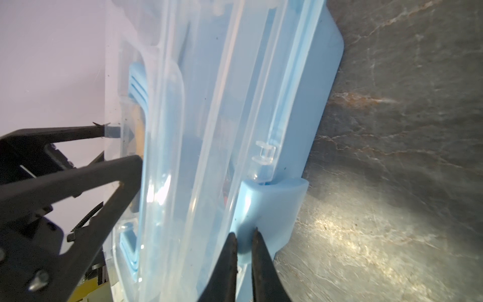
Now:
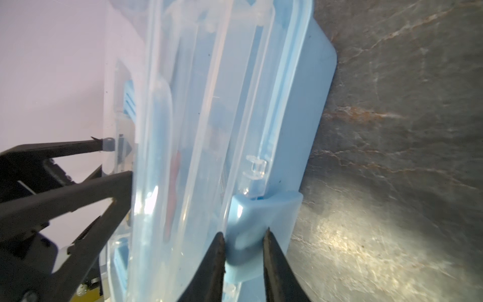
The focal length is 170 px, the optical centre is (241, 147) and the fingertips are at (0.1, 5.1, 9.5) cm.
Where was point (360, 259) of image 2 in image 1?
[353, 236]
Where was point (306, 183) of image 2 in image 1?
[305, 168]
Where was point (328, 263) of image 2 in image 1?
[323, 242]
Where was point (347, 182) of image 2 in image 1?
[343, 166]
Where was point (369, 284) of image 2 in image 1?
[361, 259]
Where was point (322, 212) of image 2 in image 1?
[318, 195]
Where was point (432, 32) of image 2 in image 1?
[427, 19]
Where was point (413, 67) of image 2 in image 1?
[408, 53]
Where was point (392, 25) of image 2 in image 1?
[390, 11]
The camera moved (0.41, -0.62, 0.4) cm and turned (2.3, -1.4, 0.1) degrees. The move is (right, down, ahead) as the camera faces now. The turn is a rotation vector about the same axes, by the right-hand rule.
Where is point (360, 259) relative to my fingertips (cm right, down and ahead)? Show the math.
In image 1: (353, 236)
Lens distortion: small, but non-square pixels can throw off triangulation
Estimated depth ≈ 12.3 cm
Right of the camera ≈ 8.6 cm
Down from the camera ≈ 7.6 cm
From the fingertips = (right, down, depth) − fingertips = (8.6, 7.6, 12.3) − (0.1, 5.1, 9.5) = (8.5, 2.5, 2.8) cm
Between the fingers? no
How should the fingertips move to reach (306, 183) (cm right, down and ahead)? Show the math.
In image 1: (305, 168)
Lens distortion: small
Without the rotation = (305, 168) rotated by (-2.3, 1.4, -0.1) degrees = (310, 175)
Disparity in y = 175 − 183 = -8 px, too small to triangulate
Estimated depth ≈ 15.1 cm
Right of the camera ≈ 5.7 cm
Down from the camera ≈ 3.0 cm
From the fingertips = (right, down, depth) − fingertips = (5.7, 3.0, 15.1) − (0.1, 5.1, 9.5) = (5.6, -2.1, 5.6) cm
Between the fingers? no
